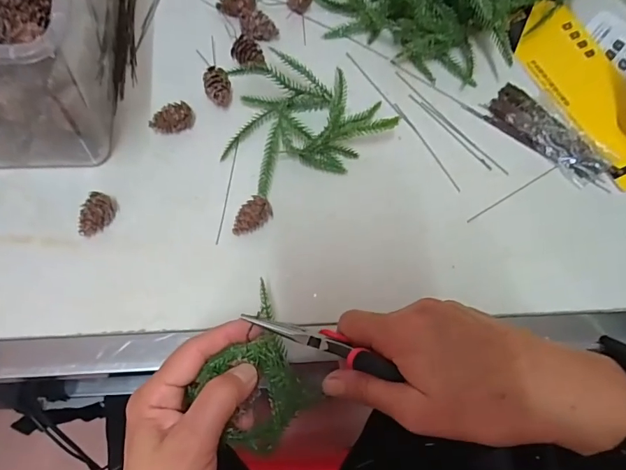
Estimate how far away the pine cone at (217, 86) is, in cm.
38.9
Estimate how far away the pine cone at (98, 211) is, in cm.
35.4
